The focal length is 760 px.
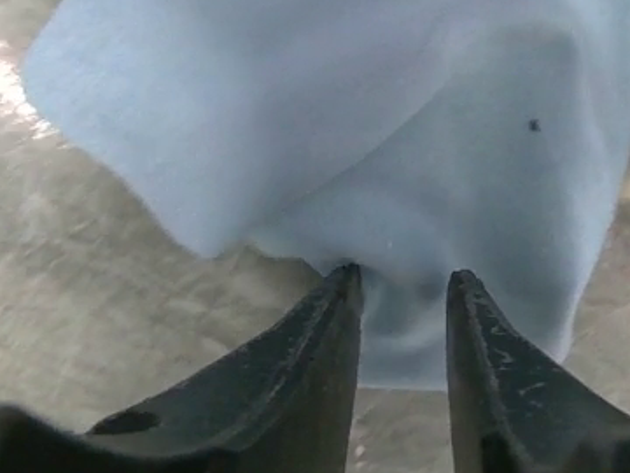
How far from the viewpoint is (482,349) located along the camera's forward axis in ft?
0.321

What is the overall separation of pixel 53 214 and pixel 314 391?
0.069 m

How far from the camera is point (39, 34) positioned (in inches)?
4.98

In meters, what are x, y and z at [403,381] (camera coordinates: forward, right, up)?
(0.163, 0.019, -0.031)

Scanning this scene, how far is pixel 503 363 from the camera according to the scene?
9.3 centimetres

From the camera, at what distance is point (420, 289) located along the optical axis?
0.147 meters

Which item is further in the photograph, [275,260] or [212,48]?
[275,260]

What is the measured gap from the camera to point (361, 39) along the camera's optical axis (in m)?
0.124

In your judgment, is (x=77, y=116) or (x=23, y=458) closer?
(x=23, y=458)

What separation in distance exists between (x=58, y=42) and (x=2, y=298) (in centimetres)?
4.9

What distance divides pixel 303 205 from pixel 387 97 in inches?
1.03

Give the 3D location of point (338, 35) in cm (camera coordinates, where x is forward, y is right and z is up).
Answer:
(12.5, 0.4, 3.3)

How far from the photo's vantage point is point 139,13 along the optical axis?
0.408 ft

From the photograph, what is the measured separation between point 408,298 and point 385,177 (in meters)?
0.027

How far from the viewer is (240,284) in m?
0.151

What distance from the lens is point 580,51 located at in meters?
0.117

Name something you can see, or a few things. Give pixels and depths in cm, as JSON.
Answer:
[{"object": "light blue cloth", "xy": [392, 30], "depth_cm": 12.3}]

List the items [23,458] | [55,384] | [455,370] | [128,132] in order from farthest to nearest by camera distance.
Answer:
[55,384] > [128,132] > [455,370] > [23,458]
